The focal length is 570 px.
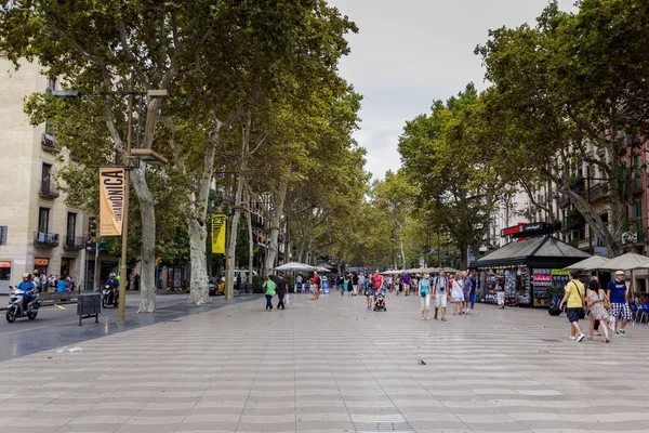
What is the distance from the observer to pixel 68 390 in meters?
7.52

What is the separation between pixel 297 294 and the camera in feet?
153

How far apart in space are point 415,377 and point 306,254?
2168 inches

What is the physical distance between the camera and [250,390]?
7.55 m

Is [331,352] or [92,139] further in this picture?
[92,139]

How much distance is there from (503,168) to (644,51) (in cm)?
1055

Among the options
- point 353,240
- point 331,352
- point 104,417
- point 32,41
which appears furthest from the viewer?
point 353,240

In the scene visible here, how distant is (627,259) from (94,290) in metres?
36.3

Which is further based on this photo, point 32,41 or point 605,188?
point 605,188

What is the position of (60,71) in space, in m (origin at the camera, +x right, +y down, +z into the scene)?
(-9.58, -5.23, 20.77)

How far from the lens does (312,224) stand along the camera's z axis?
62219 mm

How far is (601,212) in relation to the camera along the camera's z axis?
39.9 m

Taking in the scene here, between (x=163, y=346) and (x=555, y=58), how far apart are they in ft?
58.8

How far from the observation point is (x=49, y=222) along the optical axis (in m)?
41.4

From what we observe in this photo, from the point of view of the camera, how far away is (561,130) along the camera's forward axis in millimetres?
25109

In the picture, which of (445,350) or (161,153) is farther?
(161,153)

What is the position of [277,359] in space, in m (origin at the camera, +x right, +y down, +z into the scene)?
(-0.85, 2.58, 10.33)

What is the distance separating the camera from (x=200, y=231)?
26.3 metres

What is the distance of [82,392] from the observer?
7387mm

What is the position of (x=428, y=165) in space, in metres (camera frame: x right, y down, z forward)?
(7.50, -3.69, 41.19)

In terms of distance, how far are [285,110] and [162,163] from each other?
13634mm

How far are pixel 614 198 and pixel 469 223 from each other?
59.7 feet

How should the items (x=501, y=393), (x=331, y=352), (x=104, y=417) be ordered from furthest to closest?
(x=331, y=352) → (x=501, y=393) → (x=104, y=417)
